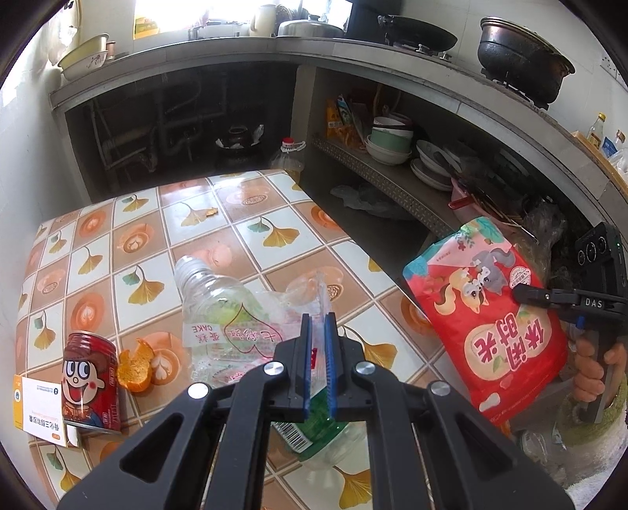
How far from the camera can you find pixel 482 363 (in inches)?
6.85

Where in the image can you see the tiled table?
(98, 243)

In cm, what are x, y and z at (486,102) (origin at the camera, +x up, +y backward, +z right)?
(33.7, -31.8, 35.8)

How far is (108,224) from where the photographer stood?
0.310 metres

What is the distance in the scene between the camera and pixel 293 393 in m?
0.067

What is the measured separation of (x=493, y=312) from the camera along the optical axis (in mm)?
186

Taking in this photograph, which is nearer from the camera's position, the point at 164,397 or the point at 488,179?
the point at 164,397

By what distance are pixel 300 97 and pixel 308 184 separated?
17.11 inches

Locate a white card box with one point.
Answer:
(37,408)

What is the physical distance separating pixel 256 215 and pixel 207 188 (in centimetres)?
12.7

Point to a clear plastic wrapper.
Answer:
(251,334)

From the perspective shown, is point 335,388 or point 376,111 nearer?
point 335,388

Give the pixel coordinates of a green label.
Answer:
(322, 426)

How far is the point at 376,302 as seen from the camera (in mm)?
288

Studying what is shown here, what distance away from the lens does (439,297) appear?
0.727 feet

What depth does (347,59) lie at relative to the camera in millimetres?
529

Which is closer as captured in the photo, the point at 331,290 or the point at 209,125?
the point at 331,290

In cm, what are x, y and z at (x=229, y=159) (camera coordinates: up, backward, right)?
(50.3, -103.4, -40.8)

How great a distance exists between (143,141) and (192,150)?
1.073ft

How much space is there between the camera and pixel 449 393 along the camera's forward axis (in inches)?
2.41

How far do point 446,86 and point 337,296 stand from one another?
0.521 m
